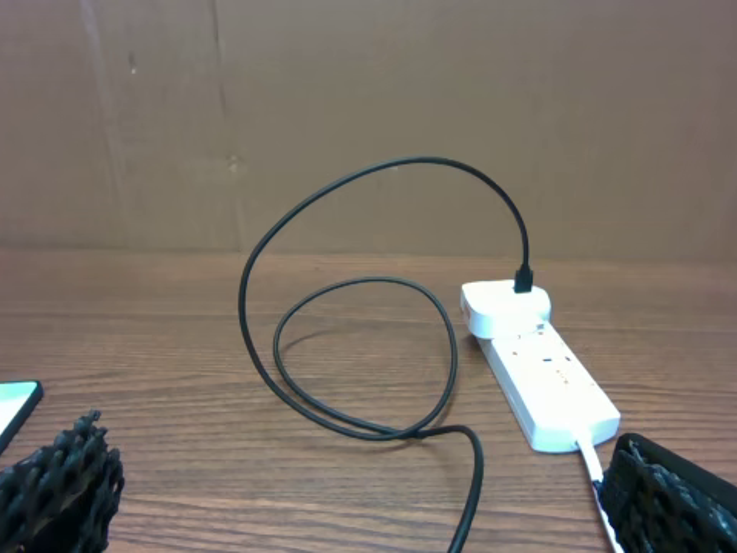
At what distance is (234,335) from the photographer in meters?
0.463

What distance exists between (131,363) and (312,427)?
17.9 cm

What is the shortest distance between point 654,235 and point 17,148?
781 millimetres

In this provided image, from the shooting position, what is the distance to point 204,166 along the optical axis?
0.594 metres

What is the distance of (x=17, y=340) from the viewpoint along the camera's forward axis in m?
0.454

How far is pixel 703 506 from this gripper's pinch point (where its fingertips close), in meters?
0.054

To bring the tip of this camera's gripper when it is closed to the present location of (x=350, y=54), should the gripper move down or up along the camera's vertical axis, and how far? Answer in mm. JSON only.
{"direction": "up", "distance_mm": 273}

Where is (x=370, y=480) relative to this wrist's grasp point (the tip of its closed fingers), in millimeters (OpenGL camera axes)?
(2, -94, -220)

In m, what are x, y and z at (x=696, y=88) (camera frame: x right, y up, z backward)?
(0.354, 0.203, -0.533)

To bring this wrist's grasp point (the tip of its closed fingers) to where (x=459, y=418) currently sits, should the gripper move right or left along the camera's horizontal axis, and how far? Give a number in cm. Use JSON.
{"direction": "right", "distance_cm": 6.7}

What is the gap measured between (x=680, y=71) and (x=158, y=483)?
2.033ft

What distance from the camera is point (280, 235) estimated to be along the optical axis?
0.629 m

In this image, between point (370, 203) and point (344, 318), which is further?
point (370, 203)

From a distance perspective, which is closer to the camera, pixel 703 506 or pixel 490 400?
pixel 703 506

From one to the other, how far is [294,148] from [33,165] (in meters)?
0.323

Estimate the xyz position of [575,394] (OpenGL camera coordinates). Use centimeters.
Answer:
(14.4, -8.2, -34.7)

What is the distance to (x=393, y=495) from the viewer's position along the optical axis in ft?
0.997

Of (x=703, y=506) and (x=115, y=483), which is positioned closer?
(x=703, y=506)

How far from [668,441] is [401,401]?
0.188 m

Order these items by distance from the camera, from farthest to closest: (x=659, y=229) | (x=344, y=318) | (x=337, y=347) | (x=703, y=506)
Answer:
(x=659, y=229) → (x=344, y=318) → (x=337, y=347) → (x=703, y=506)

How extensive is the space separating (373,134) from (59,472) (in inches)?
20.97

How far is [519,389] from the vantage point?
0.357 metres

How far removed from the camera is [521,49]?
1.718 feet

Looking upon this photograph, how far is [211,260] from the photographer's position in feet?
2.009

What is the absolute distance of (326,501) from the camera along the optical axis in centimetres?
30.1

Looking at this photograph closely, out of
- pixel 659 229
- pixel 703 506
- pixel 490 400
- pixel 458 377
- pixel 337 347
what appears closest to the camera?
pixel 703 506

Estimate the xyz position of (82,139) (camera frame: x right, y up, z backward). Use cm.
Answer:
(-33.8, 16.2, -58.4)
